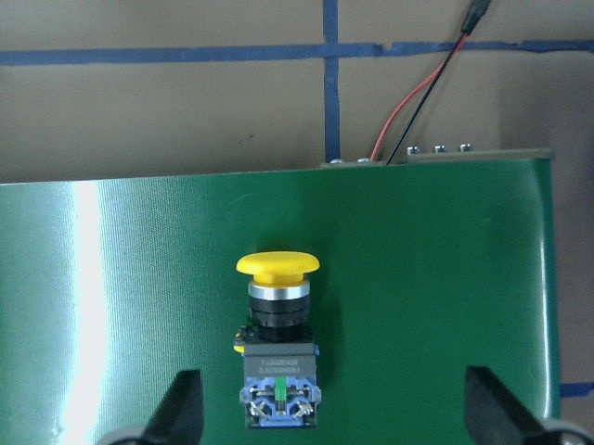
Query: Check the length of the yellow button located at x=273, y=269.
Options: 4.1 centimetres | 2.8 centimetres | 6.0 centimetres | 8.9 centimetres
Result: 4.1 centimetres
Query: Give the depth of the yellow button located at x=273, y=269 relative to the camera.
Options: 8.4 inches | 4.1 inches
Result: 8.4 inches
